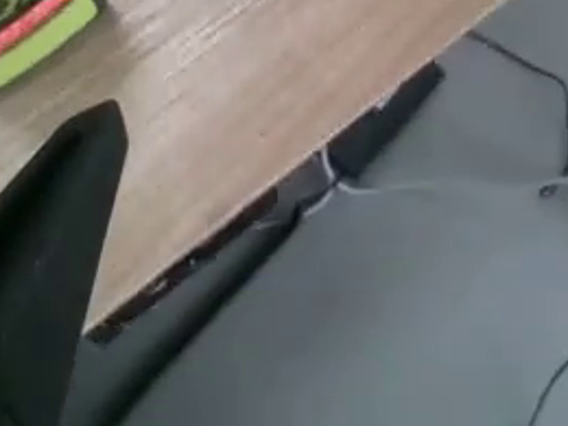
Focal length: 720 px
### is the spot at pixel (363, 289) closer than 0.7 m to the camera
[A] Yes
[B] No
[B]

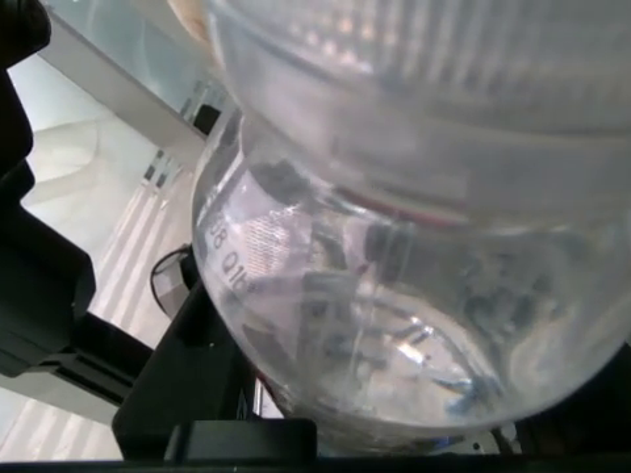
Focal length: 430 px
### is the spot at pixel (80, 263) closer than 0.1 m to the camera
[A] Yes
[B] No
[B]

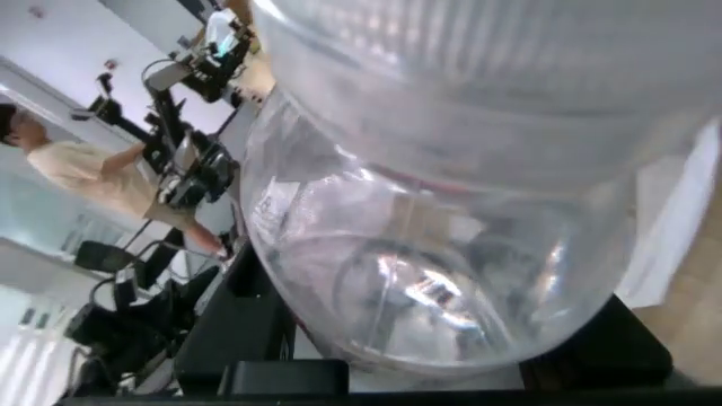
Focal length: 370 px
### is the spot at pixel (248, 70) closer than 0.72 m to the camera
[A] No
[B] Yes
[A]

